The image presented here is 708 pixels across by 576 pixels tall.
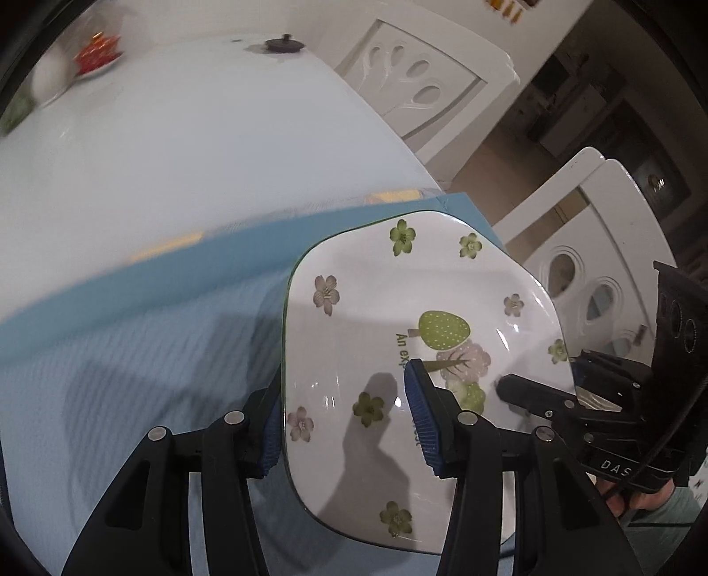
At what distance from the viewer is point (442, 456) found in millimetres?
63

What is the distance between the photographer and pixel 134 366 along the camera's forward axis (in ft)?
0.356

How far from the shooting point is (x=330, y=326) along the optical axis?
11.9cm

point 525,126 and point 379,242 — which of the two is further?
point 525,126

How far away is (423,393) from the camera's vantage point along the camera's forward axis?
3.45 inches

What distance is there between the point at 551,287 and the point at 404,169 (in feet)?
0.688

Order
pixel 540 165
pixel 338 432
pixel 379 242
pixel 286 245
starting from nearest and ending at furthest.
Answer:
pixel 338 432 → pixel 379 242 → pixel 286 245 → pixel 540 165

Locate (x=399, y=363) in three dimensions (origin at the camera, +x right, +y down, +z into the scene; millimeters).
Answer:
(25, 35, 136)

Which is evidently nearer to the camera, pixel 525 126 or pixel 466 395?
pixel 466 395

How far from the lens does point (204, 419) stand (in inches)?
4.46

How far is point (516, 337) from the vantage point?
6.09 inches

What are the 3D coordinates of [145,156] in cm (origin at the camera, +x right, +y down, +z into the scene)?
(-19.0, -12.8, 17.3)

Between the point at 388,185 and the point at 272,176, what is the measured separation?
0.105 meters

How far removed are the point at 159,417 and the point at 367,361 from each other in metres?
0.114

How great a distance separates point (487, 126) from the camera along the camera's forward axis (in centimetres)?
29.9

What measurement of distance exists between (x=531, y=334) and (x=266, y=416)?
165 mm

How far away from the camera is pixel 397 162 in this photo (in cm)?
25.8
